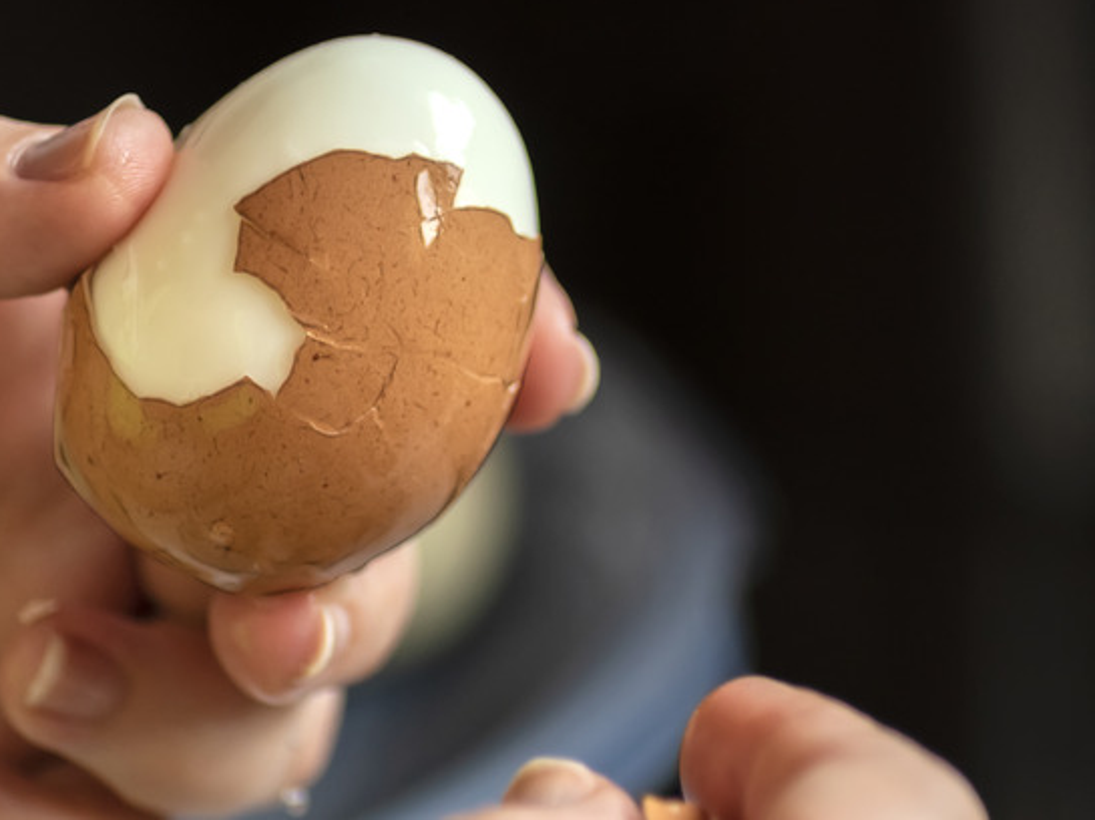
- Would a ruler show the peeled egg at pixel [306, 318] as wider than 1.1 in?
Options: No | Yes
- Yes
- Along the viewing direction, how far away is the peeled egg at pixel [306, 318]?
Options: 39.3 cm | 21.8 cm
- 21.8 cm
